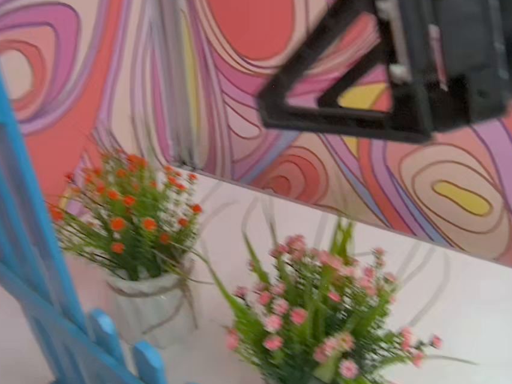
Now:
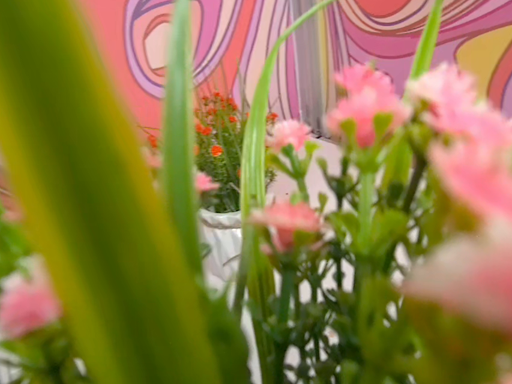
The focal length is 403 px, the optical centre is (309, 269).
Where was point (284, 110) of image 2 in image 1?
[153, 142]
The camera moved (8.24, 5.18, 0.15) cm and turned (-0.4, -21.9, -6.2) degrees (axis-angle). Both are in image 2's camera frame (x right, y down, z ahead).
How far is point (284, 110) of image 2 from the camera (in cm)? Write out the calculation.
Same point in image 1: (153, 142)
Lens distortion: small, but non-square pixels can throw off triangulation
Estimated depth ≈ 77.9 cm
